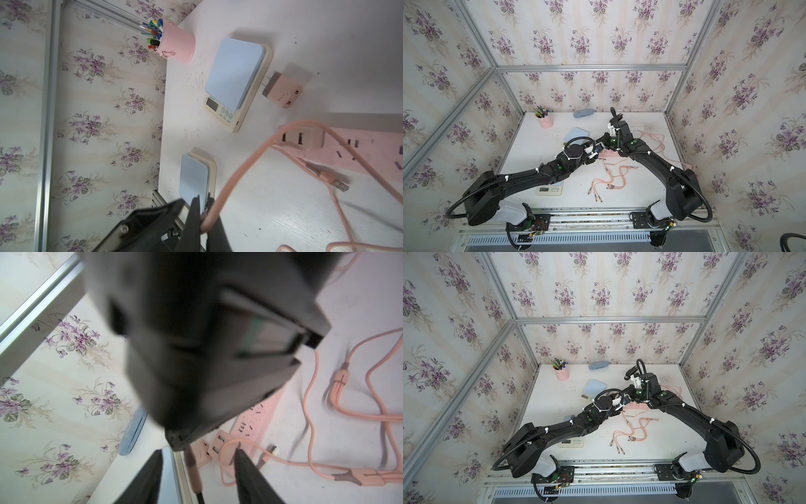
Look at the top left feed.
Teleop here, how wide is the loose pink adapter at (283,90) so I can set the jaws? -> Roughly 5.0 centimeters.
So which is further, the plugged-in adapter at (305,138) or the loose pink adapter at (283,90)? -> The loose pink adapter.
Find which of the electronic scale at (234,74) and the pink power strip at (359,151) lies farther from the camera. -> The electronic scale.
